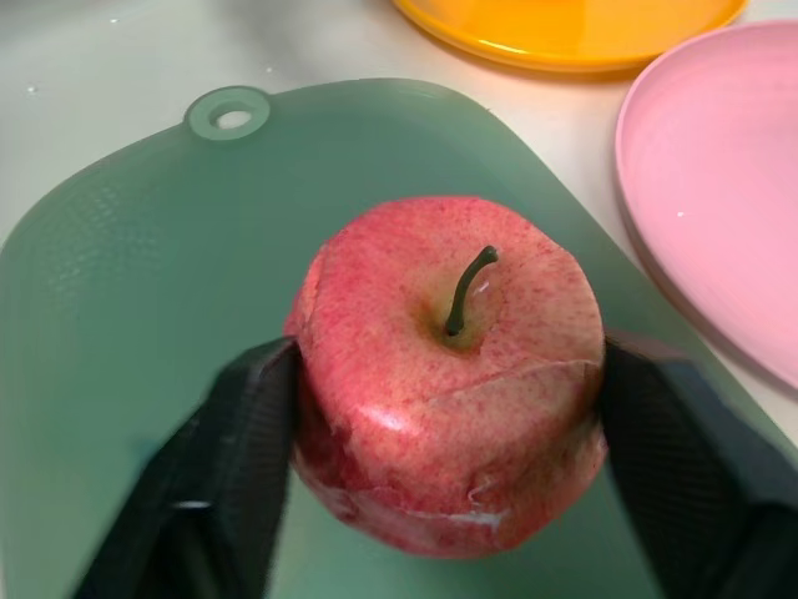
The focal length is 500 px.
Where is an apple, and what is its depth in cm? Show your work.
Location: (444, 323)
Edges: (302, 379), (600, 375)
Apparent size = sqrt((600 - 302)^2 + (379 - 375)^2) = 298 px
Actual size ≈ 5.2 cm
Distance from the camera = focal length * actual size / apparent size = 500 * 5.2 / 298 = 8.7 cm
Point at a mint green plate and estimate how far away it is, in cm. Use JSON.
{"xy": [158, 262], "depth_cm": 17.4}
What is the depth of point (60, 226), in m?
0.182
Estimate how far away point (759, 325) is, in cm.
16.0
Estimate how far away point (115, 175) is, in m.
0.193
